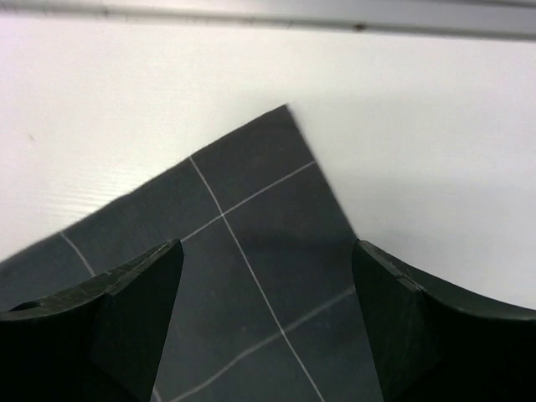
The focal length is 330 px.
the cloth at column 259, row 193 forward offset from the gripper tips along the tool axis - 7.1 cm
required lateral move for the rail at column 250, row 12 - left
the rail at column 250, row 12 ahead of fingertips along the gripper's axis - 18.7 cm
